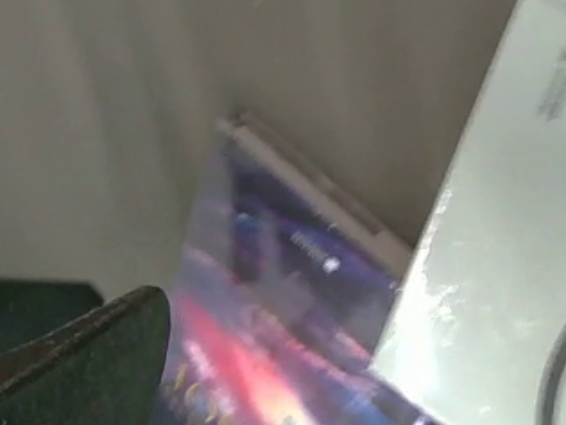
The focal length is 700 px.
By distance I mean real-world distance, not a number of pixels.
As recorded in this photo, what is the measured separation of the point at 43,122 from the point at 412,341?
313 millimetres

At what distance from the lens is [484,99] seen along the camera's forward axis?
0.209 m

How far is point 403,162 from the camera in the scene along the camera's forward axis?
0.269 m

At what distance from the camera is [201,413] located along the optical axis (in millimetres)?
385

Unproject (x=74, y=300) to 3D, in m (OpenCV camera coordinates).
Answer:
(-0.092, 0.040, 0.335)

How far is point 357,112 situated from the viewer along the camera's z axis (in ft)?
0.916

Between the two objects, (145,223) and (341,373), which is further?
(145,223)

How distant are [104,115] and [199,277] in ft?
0.390

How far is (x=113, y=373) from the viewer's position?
12.4 centimetres

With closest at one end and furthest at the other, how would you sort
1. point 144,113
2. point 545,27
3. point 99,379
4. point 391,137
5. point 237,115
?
point 99,379
point 545,27
point 391,137
point 237,115
point 144,113

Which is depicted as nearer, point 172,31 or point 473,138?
point 473,138

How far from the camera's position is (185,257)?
0.365m

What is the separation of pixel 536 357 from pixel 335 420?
119mm

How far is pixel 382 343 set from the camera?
25.6cm

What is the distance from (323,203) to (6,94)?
0.965ft

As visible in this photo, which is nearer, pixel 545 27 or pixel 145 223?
pixel 545 27

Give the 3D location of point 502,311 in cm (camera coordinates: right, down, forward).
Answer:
(7.0, 3.2, 21.7)

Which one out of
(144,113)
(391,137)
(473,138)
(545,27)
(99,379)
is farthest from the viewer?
(144,113)

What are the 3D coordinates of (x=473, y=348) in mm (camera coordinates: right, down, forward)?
(63, 45, 227)

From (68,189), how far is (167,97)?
0.131 m

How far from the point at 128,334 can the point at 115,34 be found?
28.7 centimetres

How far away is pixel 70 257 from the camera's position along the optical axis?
1.603 feet

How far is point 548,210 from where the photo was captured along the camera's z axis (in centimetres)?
20.0
